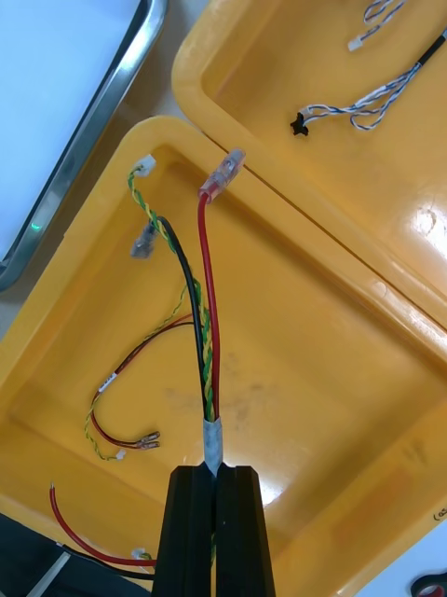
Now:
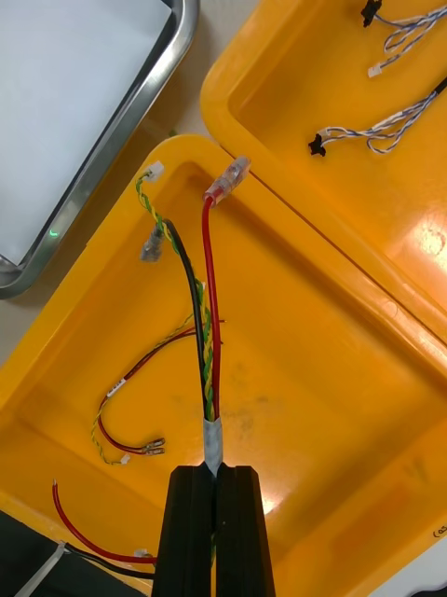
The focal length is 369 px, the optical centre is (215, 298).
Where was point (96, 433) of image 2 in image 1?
[89, 429]
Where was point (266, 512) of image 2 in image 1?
[266, 504]
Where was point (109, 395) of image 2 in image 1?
[101, 389]
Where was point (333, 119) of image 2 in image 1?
[315, 97]
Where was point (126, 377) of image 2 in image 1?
[117, 371]
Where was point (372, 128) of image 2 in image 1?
[356, 104]
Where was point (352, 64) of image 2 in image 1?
[332, 39]
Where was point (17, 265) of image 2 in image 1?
[1, 261]
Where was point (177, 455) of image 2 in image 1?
[172, 448]
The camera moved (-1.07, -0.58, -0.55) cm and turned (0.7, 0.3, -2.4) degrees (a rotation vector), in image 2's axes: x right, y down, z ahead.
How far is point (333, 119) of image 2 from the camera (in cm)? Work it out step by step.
Same point in image 1: (315, 97)
Lens distortion: small
Corrected for the turn = (315, 97) rotated by (-0.7, -0.3, 2.4) degrees = (320, 107)
Parallax in x = 320 - 333 = -13 px
Pixels from centre = 320 - 215 = 105 px
Depth = (focal length · move right - pixels from centre · move ahead) / parallax = (369 · (-1.07) - 105 · (-0.55)) / (-13) = (-394.83 - (-57.75)) / (-13) = -337.08 / (-13) = 25.9 cm
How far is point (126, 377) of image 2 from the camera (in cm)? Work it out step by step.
Same point in image 1: (117, 371)
Lens distortion: small
Corrected for the turn = (117, 371) rotated by (-0.7, -0.3, 2.4) degrees = (112, 372)
Parallax in x = 112 - 126 = -14 px
Pixels from centre = 112 - 215 = -103 px
Depth = (focal length · move right - pixels from centre · move ahead) / parallax = (369 · (-1.07) - (-103) · (-0.55)) / (-14) = (-394.83 - 56.65) / (-14) = -451.48 / (-14) = 32.2 cm
